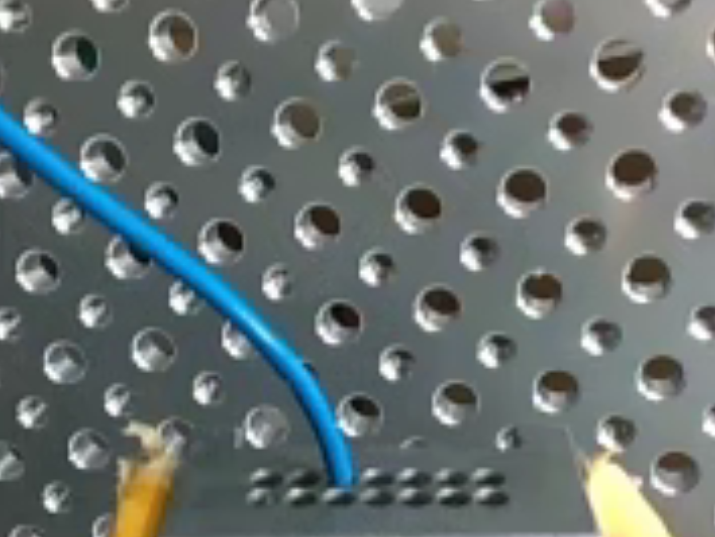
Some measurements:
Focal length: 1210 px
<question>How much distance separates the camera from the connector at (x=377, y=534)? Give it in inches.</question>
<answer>About 4.6 inches.</answer>
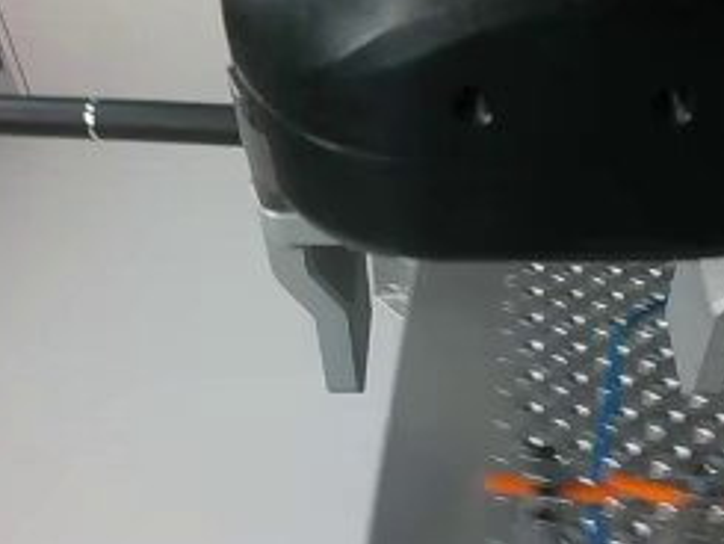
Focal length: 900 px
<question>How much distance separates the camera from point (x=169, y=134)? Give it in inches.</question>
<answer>About 26.9 inches.</answer>
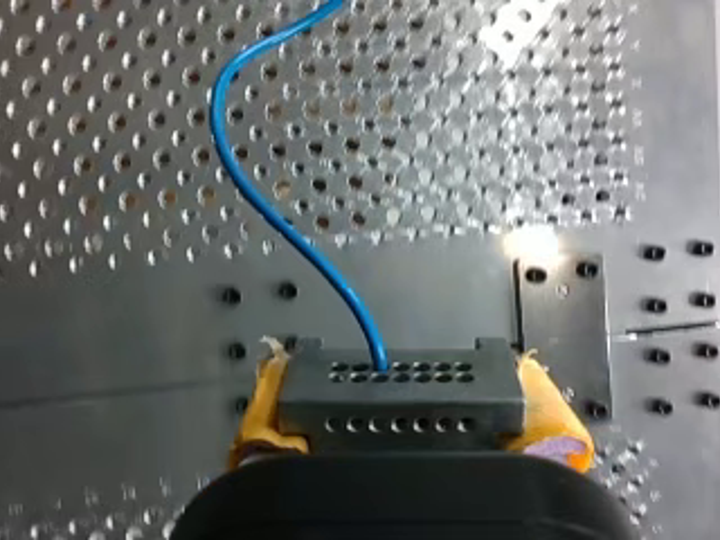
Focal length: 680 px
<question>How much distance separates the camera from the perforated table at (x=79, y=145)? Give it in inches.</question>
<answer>About 14.2 inches.</answer>
